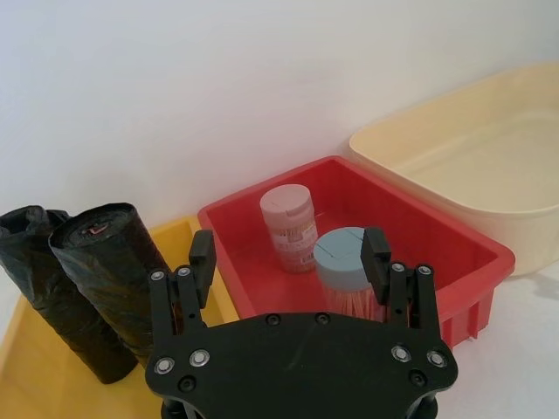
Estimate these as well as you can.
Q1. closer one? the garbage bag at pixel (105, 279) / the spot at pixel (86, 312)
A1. garbage bag at pixel (105, 279)

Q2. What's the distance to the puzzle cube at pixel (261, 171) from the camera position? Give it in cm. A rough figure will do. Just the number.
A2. puzzle cube not visible

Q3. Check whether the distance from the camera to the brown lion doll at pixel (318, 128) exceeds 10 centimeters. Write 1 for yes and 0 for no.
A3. no brown lion doll visible

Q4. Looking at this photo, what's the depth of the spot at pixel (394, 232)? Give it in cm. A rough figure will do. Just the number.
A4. 35

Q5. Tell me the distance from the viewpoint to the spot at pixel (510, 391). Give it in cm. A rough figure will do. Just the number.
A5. 23

